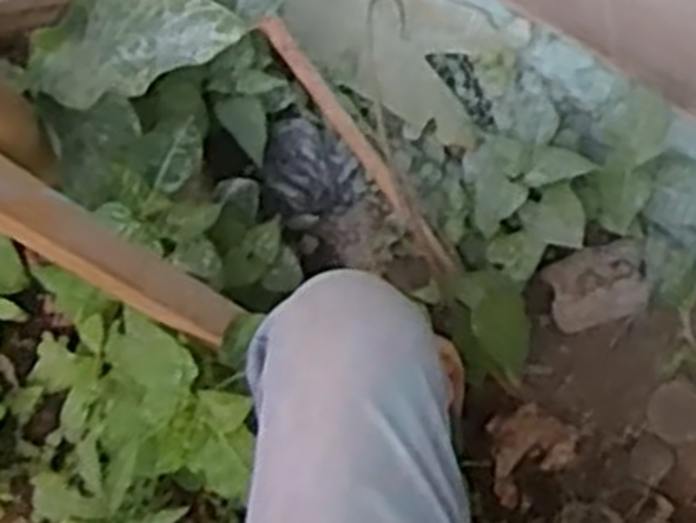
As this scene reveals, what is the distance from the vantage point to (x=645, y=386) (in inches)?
45.27

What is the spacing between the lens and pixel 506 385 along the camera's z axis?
3.772 feet

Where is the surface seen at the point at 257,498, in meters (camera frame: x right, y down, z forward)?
(-0.050, 0.135, 0.661)

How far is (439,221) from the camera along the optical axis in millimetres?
1109

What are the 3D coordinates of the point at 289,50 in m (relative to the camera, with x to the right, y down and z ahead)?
(-0.051, -0.190, 1.001)

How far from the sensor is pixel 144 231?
1.011 metres

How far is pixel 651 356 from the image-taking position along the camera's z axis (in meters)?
1.146

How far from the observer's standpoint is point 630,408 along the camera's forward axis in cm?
115.2

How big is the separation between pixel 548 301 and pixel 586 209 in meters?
0.112

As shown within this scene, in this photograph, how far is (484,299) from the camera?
106.7 cm

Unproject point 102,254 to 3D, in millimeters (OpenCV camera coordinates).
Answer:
(-178, -6, 843)

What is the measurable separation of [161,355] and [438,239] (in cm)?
29.9

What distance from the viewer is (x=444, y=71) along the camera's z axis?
1.164 m

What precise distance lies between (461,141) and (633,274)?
22.9 cm

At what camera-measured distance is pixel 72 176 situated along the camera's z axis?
1019mm

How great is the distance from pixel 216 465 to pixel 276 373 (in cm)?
31.3
